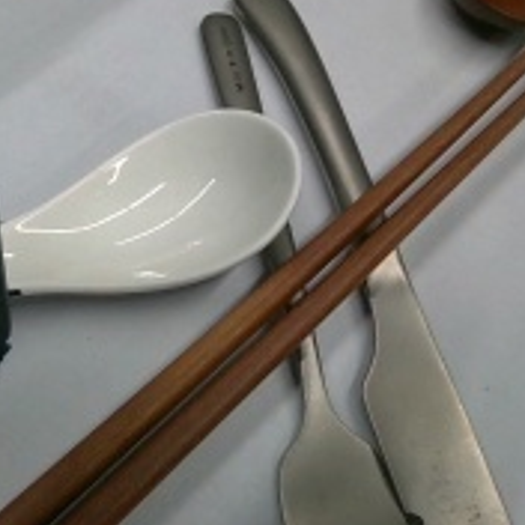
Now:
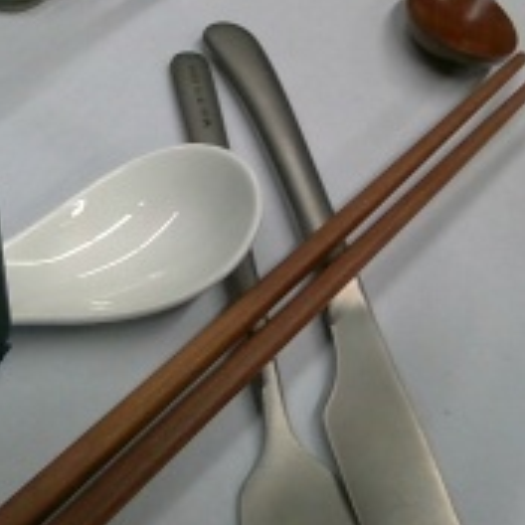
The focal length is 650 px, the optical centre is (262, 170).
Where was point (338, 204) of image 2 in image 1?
[376, 173]
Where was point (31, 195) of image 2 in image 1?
[61, 160]
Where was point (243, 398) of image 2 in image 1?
[281, 371]
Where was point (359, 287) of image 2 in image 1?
[398, 260]
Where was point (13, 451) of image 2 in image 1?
[49, 421]
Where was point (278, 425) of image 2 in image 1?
[317, 398]
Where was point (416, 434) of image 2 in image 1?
[457, 411]
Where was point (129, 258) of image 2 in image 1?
[164, 226]
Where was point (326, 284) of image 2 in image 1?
[365, 257]
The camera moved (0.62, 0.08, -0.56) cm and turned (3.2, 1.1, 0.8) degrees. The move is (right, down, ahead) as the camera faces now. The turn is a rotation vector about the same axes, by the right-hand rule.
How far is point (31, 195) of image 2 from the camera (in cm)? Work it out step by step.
Match in image 1: (61, 160)
Lens distortion: small
Without the rotation = (61, 160) rotated by (-3.2, -1.1, -0.8) degrees = (47, 199)
Disparity in x = 47 - 31 = 16 px
Pixels from centre = 47 - 262 = -215 px
Depth = (focal length · move right - pixels from centre · move ahead) / disparity = (650 · 0.62 - (-215) · (-0.56)) / 16 = (403 - 120.4) / 16 = 282.6 / 16 = 17.7 cm
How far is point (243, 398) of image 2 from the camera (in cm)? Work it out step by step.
Match in image 1: (281, 371)
Lens distortion: small
Without the rotation = (281, 371) rotated by (-3.2, -1.1, -0.8) degrees = (272, 411)
Disparity in x = 272 - 243 = 29 px
Pixels from centre = 272 - 262 = 10 px
Depth = (focal length · move right - pixels from centre · move ahead) / disparity = (650 · 0.62 - 10 · (-0.56)) / 29 = (403 - (-5.6)) / 29 = 408.6 / 29 = 14.1 cm
